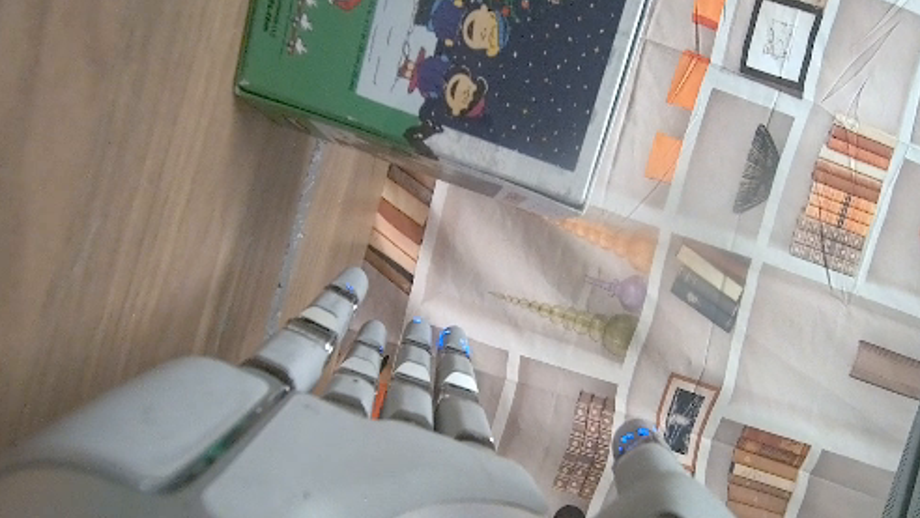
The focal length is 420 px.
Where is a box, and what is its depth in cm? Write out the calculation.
Position in the image: (451, 68)
Edge pixels: (252, 4), (618, 95)
Size in pixels = √((618 − 252)² + (95 − 4)²) = 377 px
Actual size ≈ 15.0 cm
Depth = focal length × actual size ÷ size in pixels = 420 × 15.0 ÷ 377 = 16.7 cm
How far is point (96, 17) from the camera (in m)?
0.105
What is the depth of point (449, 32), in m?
0.168
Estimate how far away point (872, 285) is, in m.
0.588
